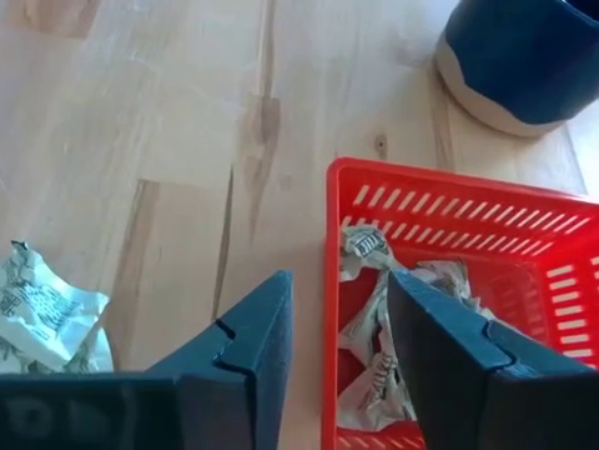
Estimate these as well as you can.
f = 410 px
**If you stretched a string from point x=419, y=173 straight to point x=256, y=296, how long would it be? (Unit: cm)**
10.4 centimetres

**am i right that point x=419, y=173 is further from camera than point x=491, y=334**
yes

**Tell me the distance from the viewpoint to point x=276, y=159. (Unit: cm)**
21.9 centimetres

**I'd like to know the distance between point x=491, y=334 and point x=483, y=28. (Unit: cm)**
21.2 centimetres

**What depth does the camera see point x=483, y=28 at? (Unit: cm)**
22.1 centimetres

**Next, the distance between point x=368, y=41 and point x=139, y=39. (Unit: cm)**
14.3 centimetres

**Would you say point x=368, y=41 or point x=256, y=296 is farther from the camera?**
point x=368, y=41

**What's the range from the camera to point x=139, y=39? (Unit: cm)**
23.1 centimetres

